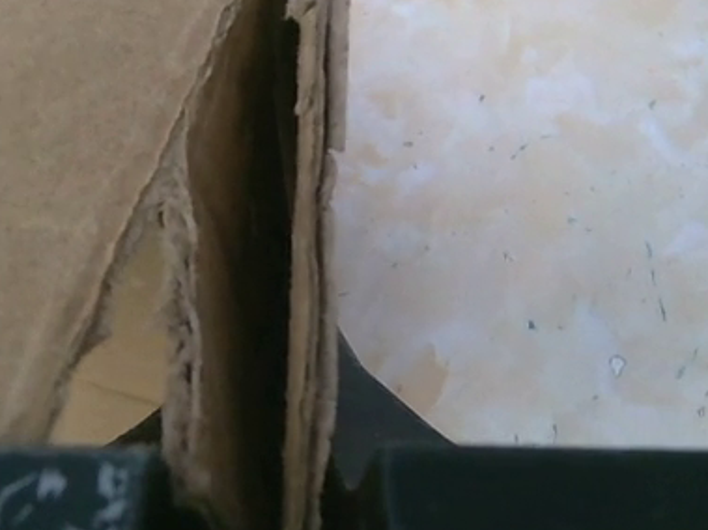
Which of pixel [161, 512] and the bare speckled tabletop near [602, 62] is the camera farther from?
the bare speckled tabletop near [602, 62]

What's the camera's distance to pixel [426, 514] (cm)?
3 cm

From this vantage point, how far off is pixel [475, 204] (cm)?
23 cm

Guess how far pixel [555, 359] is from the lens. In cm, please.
22 cm

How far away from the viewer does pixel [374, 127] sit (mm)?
240 mm

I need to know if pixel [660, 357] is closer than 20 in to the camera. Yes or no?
yes

